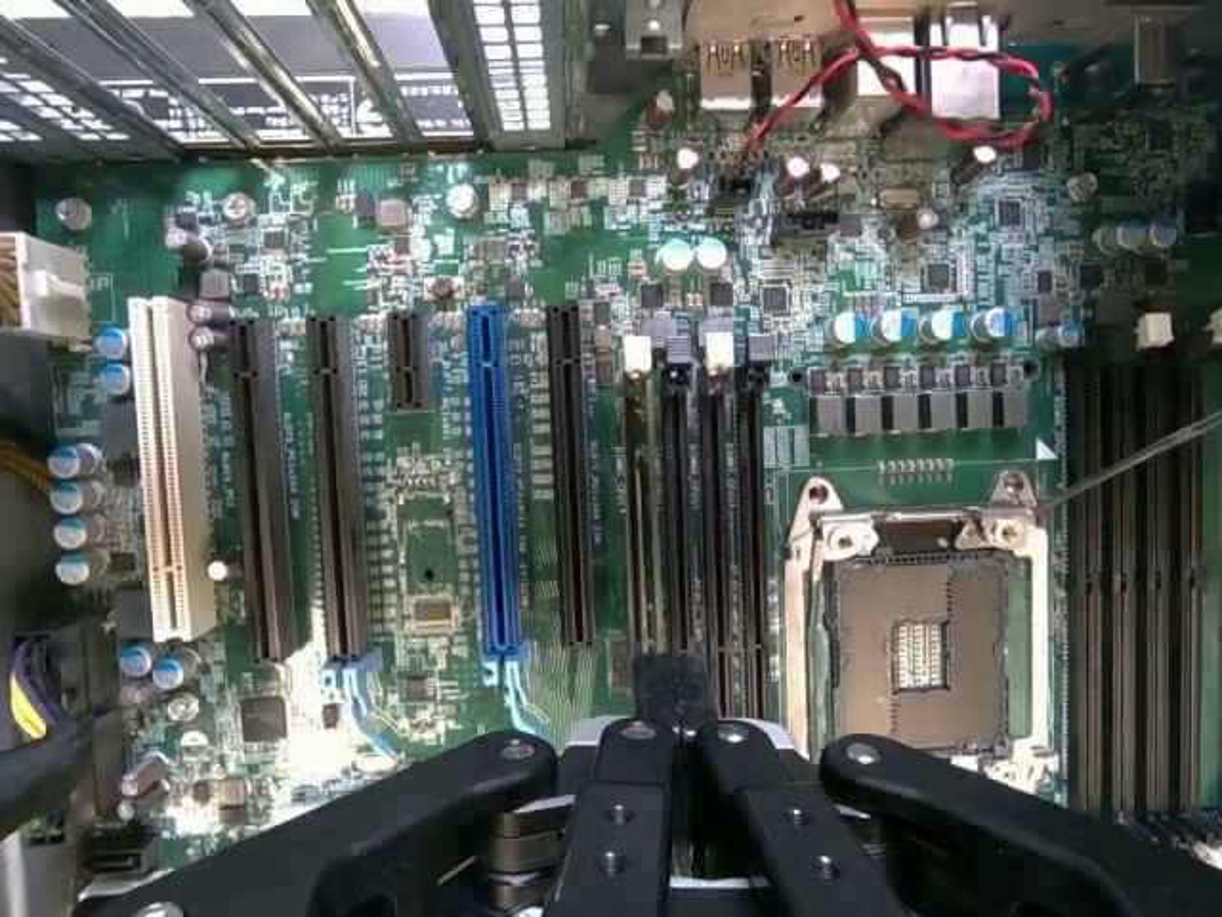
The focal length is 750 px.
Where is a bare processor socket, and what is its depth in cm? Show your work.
Position in the image: (921, 639)
Opposite edges: (787, 638), (1047, 630)
Span in pixels = √((1047 - 787)² + (638 - 630)²) = 260 px
Actual span ≈ 7.7 cm
Depth = focal length × actual span / span in pixels = 750 × 7.7 / 260 = 22.2 cm
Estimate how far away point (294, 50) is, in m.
0.179
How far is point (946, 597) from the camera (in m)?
0.212
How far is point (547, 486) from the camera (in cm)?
20.6
